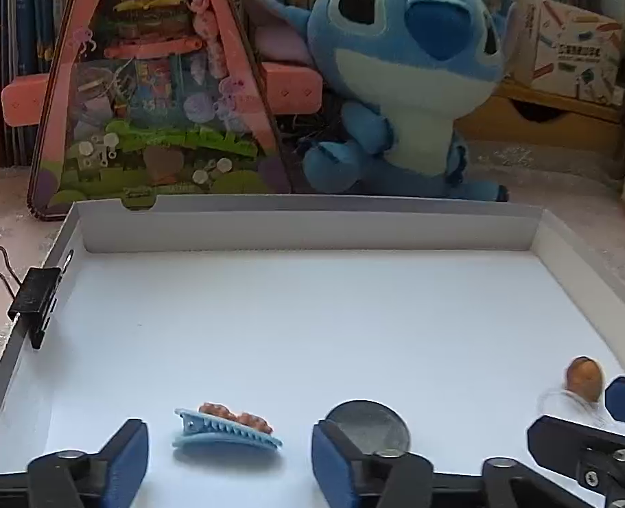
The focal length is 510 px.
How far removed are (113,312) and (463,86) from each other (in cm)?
26.9

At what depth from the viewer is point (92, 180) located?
12.67 inches

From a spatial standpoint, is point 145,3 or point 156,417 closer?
point 156,417

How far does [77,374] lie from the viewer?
19.6cm

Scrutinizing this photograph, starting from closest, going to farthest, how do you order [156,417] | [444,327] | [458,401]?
[156,417], [458,401], [444,327]

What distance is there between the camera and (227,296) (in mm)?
257

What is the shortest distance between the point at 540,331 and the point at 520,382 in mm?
48

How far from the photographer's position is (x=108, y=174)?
324mm

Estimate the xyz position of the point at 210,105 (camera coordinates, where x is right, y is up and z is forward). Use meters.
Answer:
(-0.064, 0.098, 0.322)

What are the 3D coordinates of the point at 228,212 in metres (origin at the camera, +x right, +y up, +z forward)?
(-0.048, 0.024, 0.290)

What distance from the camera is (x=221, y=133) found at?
332 millimetres

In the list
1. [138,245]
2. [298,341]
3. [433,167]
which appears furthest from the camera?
[433,167]

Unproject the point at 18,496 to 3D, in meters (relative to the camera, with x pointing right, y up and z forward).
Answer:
(-0.055, -0.046, 0.078)

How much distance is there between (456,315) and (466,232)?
0.254ft

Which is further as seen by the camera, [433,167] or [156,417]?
[433,167]

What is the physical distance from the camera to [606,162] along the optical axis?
1.581 feet

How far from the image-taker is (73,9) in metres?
0.260

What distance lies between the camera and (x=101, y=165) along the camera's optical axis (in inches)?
12.62

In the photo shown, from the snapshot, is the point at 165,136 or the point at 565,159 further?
the point at 565,159

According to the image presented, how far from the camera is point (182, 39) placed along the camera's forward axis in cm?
30.3

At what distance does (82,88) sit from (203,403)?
0.225 meters

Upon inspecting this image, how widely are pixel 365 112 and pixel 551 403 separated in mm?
227

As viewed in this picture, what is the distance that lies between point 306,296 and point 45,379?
135 mm
